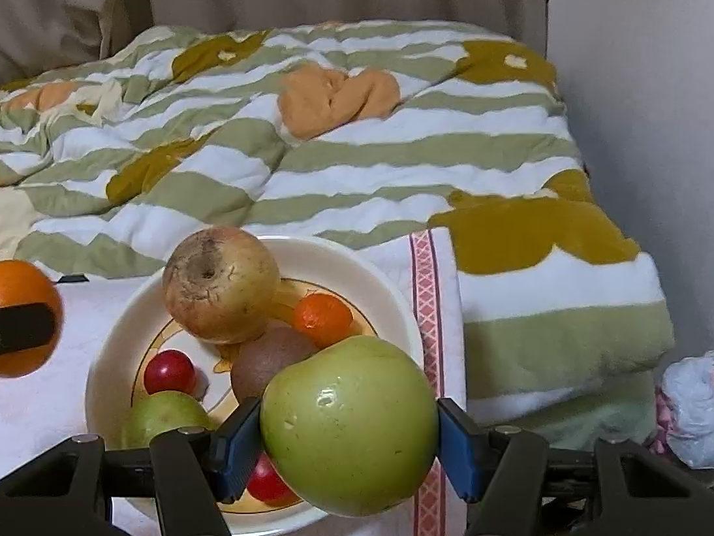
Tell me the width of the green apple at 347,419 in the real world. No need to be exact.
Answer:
about 0.04 m
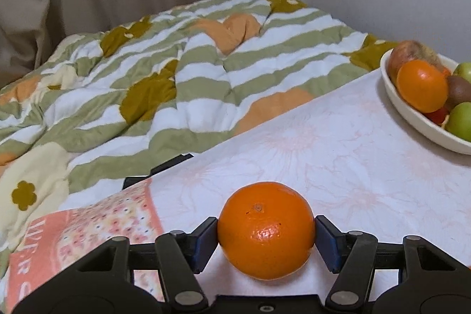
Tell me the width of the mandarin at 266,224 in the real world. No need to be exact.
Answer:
about 0.05 m
